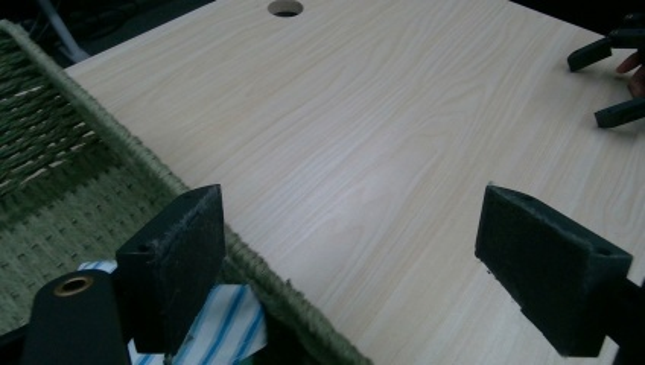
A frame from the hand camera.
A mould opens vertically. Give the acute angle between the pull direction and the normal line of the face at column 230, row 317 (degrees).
13
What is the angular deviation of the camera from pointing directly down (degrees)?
35
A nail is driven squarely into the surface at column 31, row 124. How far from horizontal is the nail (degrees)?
0
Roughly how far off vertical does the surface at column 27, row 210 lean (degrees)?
90
